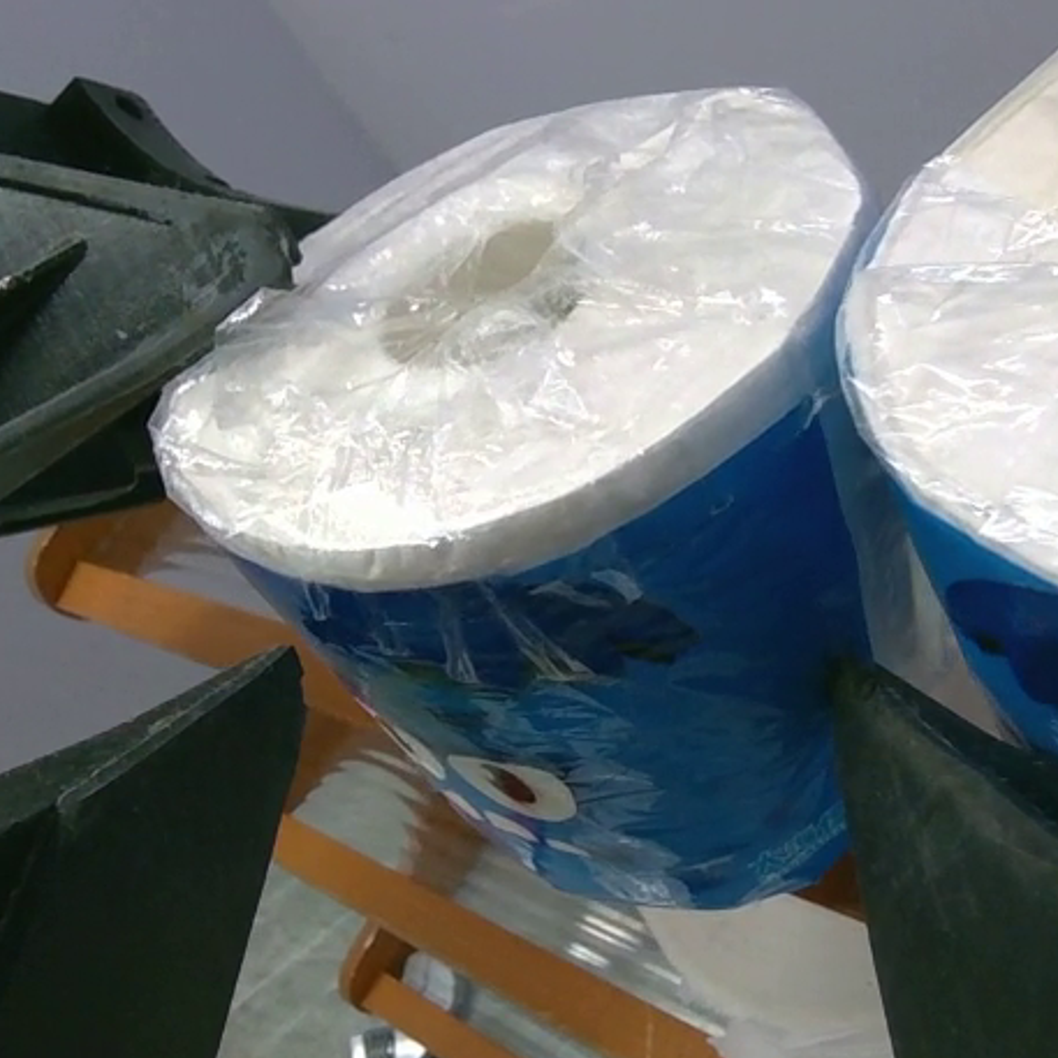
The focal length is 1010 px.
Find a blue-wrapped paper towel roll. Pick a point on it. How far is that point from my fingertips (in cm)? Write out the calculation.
Where the fingertips would meet: at (558, 677), depth: about 14.9 cm
Blue-wrapped paper towel roll: at (501, 434), depth: about 12.0 cm
Ahead = object depth - fingertip depth = 12.0 - 14.9 = -2.9 cm
Right of the fingertips: about -0.6 cm
Down from the fingertips: about -3.3 cm
Distance = sqrt(ahead^2 + right^2 + down^2) = sqrt((-2.9)^2 + (-0.6)^2 + (-3.3)^2) = 4.4 cm
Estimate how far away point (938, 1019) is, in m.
0.100
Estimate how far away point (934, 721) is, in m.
0.112
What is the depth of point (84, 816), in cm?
8.9
